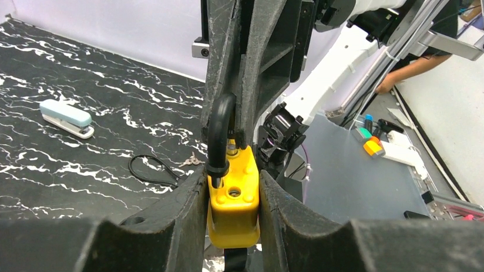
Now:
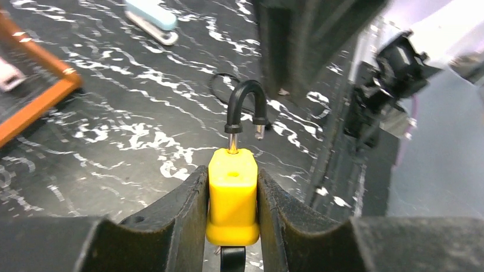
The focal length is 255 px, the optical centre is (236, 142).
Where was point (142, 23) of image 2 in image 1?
[58, 122]
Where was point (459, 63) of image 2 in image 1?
[332, 115]
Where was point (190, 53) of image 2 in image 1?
[107, 142]
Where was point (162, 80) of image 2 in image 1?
[81, 170]
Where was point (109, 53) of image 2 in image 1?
[23, 154]
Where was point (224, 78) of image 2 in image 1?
[143, 159]
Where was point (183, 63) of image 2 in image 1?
[102, 152]
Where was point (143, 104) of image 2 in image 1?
[63, 197]
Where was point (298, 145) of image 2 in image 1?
hidden
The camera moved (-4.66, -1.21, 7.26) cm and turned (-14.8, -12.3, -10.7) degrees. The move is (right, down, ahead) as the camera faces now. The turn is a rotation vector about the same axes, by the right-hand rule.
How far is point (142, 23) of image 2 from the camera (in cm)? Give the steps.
Same point in image 1: (58, 122)
Lens distortion: small
With the camera's turn undone = (58, 122) rotated by (14.8, 12.3, 10.7) degrees = (133, 32)
Parallax in x = 133 - 142 = -9 px, too small to triangulate
Depth by eye ≈ 45.5 cm
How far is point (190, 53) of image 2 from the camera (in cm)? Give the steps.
Same point in image 1: (107, 142)
Lens distortion: small
With the camera's turn undone = (107, 142) rotated by (14.8, 12.3, 10.7) degrees = (174, 59)
Parallax in x = 174 - 190 = -16 px
Pixels from centre = 174 - 236 = -62 px
Depth = (focal length × move right - pixels from centre × move ahead) / parallax = (255 × (-4.66) - (-62) × 7.26) / (-16) = (-1188.3 - (-450.12)) / (-16) = -738.18 / (-16) = 46.1 cm
